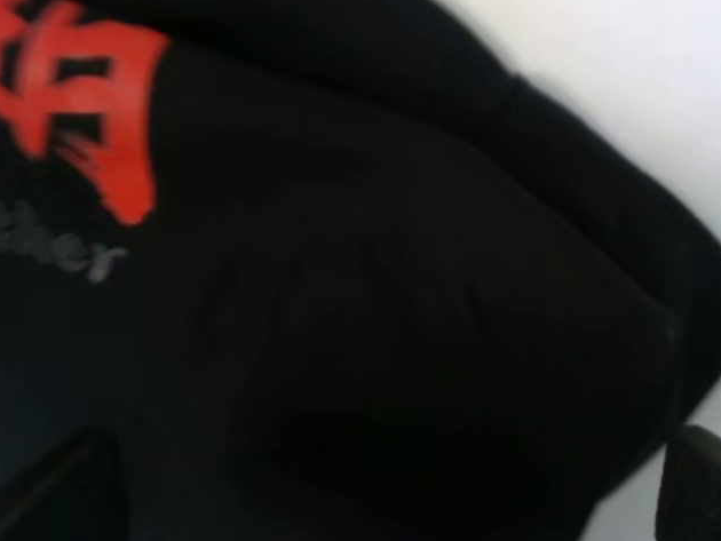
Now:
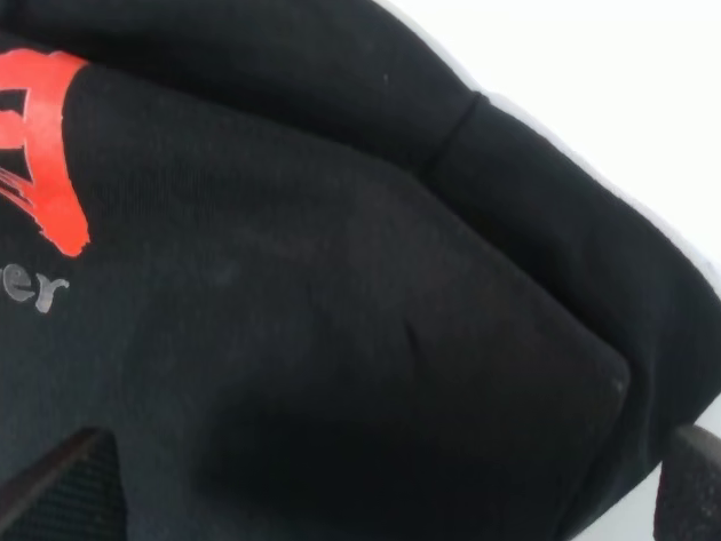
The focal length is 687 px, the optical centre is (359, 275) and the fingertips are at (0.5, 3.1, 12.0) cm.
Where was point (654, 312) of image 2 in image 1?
[680, 278]
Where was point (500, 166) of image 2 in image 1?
[538, 145]
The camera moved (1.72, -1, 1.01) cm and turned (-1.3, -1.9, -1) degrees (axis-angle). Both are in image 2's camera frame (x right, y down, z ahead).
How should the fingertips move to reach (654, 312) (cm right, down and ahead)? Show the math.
In image 1: (680, 278)
Lens distortion: small
Without the rotation = (680, 278) rotated by (1.3, 1.9, 1) degrees = (708, 268)
Parallax in x = 708 - 654 = 54 px
Pixels from centre = 708 - 359 = 349 px
Depth = (focal length * move right - pixels from centre * move ahead) / parallax = (687 * 1.72 - 349 * 1.01) / 54 = (1181.64 - 352.49) / 54 = 829.15 / 54 = 15.4 cm
Right of the camera = (x - centre x) * depth / focal length = (654 - 359) * 15.4 / 687 = 6.6 cm
Down from the camera = (y - centre y) * depth / focal length = (312 - 275) * 15.4 / 687 = 0.8 cm
Offset = (right, down, depth) - fingertips = (6.6, 0.8, 15.4) - (0.5, 3.1, 12.0) = (6.1, -2.3, 3.4) cm
Is that point where the fingertips would close? no
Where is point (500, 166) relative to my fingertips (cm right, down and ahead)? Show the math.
In image 1: (538, 145)
Lens distortion: small
Without the rotation = (538, 145) rotated by (1.3, 1.9, 1) degrees = (566, 131)
Parallax in x = 566 - 500 = 66 px
Pixels from centre = 566 - 359 = 207 px
Depth = (focal length * move right - pixels from centre * move ahead) / parallax = (687 * 1.72 - 207 * 1.01) / 66 = (1181.64 - 209.07) / 66 = 972.57 / 66 = 14.7 cm
Right of the camera = (x - centre x) * depth / focal length = (500 - 359) * 14.7 / 687 = 3.0 cm
Down from the camera = (y - centre y) * depth / focal length = (166 - 275) * 14.7 / 687 = -2.3 cm
Offset = (right, down, depth) - fingertips = (3.0, -2.3, 14.7) - (0.5, 3.1, 12.0) = (2.5, -5.4, 2.7) cm
Is that point where the fingertips would close? no
